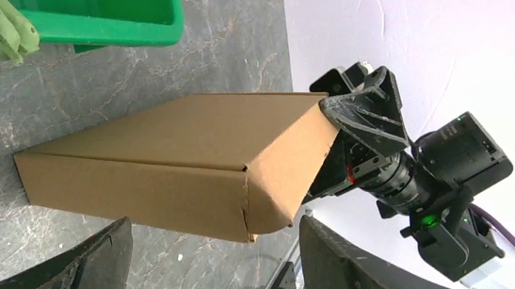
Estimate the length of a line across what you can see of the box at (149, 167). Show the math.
Physical size ≈ 16.5 cm
Opposite edges: (18, 167), (319, 167)
Size in pixels = 319 - 18 = 301 px
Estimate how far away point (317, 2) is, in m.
0.68
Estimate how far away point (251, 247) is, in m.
0.50
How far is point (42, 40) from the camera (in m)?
0.15
